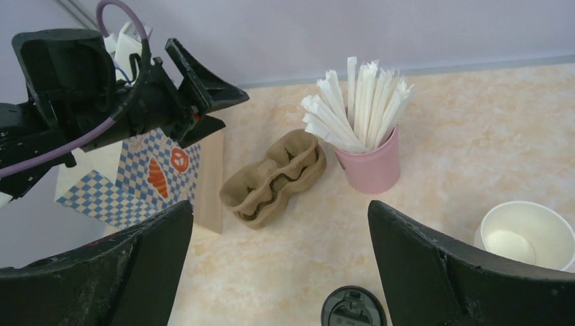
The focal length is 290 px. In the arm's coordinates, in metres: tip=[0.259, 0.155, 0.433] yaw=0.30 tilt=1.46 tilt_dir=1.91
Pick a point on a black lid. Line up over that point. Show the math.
Black lid: pixel (352, 305)
Where the gripper would land: (365, 300)
Gap right in the picture ≈ -0.019 m
Gap up in the picture ≈ -0.005 m
Picture right, in the arm's axes = (cos(yaw), sin(yaw)) = (cos(0.30), sin(0.30)) = (0.955, 0.296)
Picture up, in the arm's axes = (-sin(yaw), cos(yaw)) = (-0.296, 0.955)
Move = gap right × picture right + gap up × picture up = -0.019 × (0.955, 0.296) + (-0.005) × (-0.296, 0.955) = (-0.017, -0.010) m
Target = tip + move = (0.259, 0.155) + (-0.017, -0.010) = (0.242, 0.145) m
Distance to move = √((-0.017)² + (-0.010)²) = 0.01972 m
Lined up before the move (within 0.02 m)? 0.01972 < 0.02, so yes
